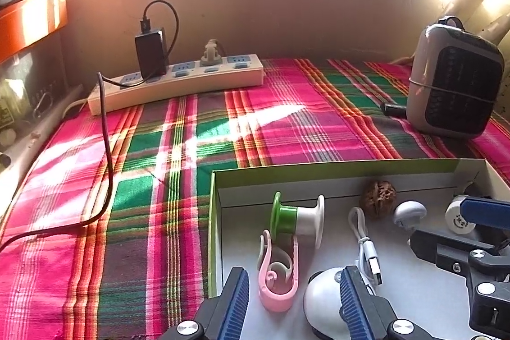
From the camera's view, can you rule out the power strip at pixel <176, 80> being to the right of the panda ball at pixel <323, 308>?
yes
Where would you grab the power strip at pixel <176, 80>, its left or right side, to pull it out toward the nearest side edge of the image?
left
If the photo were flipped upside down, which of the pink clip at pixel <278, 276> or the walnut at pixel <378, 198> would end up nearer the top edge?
the pink clip
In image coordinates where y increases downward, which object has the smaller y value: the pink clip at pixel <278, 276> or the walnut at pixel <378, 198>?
the walnut
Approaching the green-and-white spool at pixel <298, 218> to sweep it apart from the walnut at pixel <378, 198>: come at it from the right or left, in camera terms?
right
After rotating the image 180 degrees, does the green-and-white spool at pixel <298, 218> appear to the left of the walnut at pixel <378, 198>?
no
